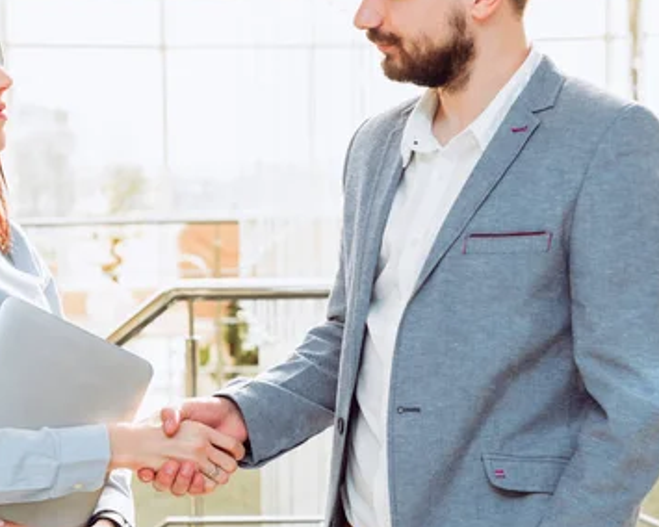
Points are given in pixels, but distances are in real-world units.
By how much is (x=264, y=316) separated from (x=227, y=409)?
6.97ft

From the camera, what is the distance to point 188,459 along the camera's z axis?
67.1 inches

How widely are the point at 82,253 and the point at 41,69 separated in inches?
120

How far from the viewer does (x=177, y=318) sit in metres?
12.9

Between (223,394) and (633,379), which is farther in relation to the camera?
(223,394)

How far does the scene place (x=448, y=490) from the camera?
59.9 inches

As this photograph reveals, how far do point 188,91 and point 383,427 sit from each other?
12521mm

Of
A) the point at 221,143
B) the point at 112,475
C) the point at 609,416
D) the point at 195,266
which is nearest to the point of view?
the point at 609,416

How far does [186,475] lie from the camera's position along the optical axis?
1760 millimetres

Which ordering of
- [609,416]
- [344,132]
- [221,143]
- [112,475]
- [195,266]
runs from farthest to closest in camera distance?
1. [221,143]
2. [195,266]
3. [344,132]
4. [112,475]
5. [609,416]

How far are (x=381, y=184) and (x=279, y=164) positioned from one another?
2224mm

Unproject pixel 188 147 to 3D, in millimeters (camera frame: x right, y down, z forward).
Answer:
(-1445, -1189, 13834)

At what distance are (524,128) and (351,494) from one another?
19.6 inches

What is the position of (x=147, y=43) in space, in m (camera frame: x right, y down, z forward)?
(-1.87, -2.26, 13.89)

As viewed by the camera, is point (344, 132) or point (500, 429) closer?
point (500, 429)

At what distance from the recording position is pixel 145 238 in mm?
12380

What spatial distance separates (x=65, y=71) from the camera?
45.0ft

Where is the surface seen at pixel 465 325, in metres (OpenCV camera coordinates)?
(0.15, 0.07, 1.51)

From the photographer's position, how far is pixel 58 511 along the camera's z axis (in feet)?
5.19

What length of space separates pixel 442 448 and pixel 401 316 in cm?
16

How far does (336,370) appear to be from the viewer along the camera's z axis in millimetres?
1858

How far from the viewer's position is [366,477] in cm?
165
